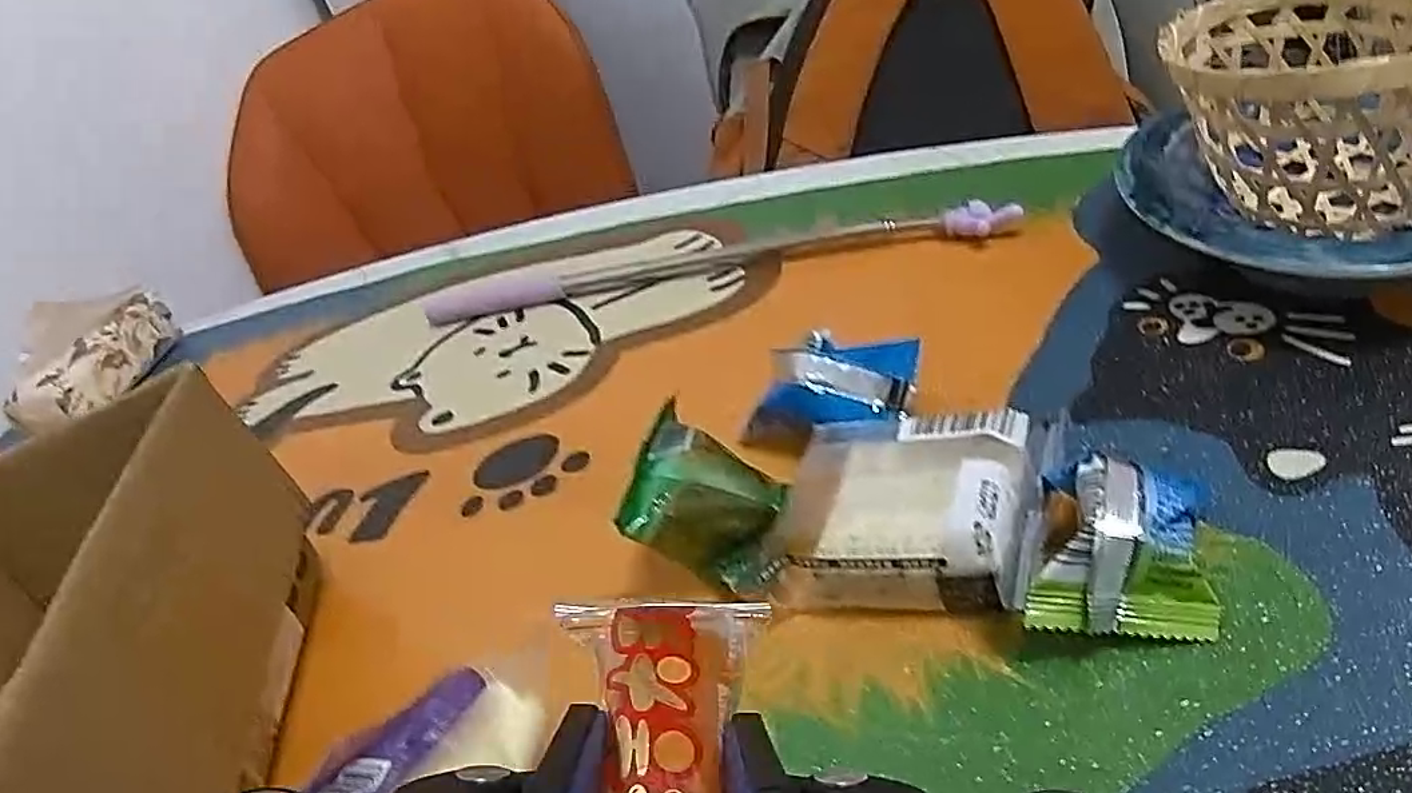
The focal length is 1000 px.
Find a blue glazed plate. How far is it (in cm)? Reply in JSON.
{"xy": [1164, 179], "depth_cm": 31.7}
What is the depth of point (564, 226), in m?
0.585
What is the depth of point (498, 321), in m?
0.504
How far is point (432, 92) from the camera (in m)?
1.092
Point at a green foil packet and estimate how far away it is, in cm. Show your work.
Pixel: (696, 505)
Endpoints: (636, 461), (767, 528)
Size in pixels = √((767 - 636)² + (528 - 461)²) = 147 px
Real size ≈ 4.1 cm
Distance = focal length · real size / size in pixels = 1000 · 4.1 / 147 = 27.9 cm
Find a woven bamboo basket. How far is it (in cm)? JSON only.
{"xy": [1319, 88], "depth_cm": 23.0}
